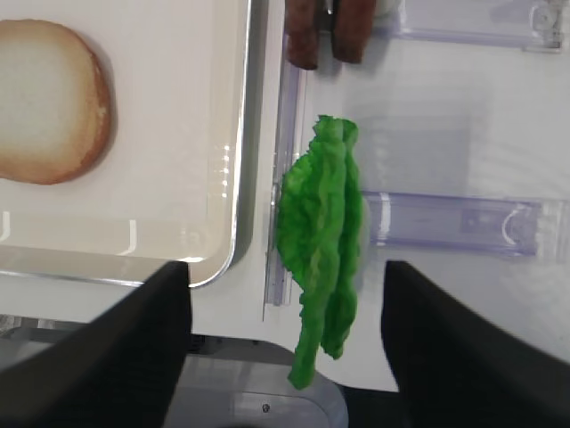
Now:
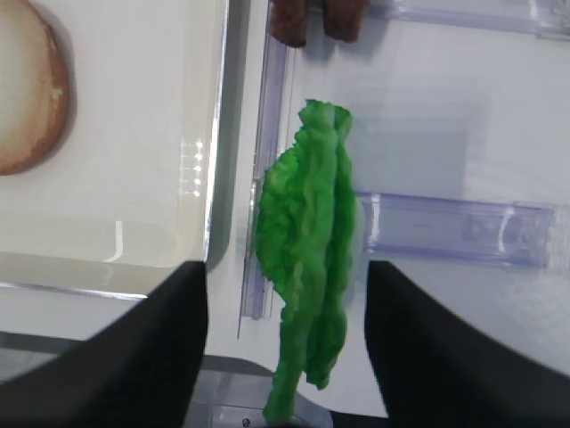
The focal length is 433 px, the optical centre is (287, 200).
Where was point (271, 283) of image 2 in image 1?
[290, 274]
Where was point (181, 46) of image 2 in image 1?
[207, 67]
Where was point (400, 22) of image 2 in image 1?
[400, 41]
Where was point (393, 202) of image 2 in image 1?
[399, 200]
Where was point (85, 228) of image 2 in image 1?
[126, 228]
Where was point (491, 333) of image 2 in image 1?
[487, 315]
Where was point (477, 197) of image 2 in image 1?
[472, 194]
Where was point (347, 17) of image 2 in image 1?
[353, 46]
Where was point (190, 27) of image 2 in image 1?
[215, 50]
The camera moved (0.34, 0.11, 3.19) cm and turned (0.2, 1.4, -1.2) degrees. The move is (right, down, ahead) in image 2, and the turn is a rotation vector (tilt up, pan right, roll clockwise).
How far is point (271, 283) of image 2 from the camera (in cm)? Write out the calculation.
Same point in image 1: (290, 274)
Lens distortion: small
Corrected for the turn = (290, 274) rotated by (-0.2, -1.4, 1.2) degrees = (278, 276)
Parallax in x = 278 - 271 = 7 px, too small to triangulate
Depth by eye ≈ 24.5 cm
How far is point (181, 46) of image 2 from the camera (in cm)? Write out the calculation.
Same point in image 1: (207, 67)
Lens distortion: small
Corrected for the turn = (207, 67) rotated by (-0.2, -1.4, 1.2) degrees = (199, 66)
Parallax in y = 66 - 46 = 20 px
Pixels from centre = 66 - 200 = -134 px
Depth = (focal length × move down - pixels from centre × move ahead) / parallax = (433 × 0.11 - (-134) × 3.19) / 20 = (47.63 - (-427.46)) / 20 = 475.09 / 20 = 23.8 cm
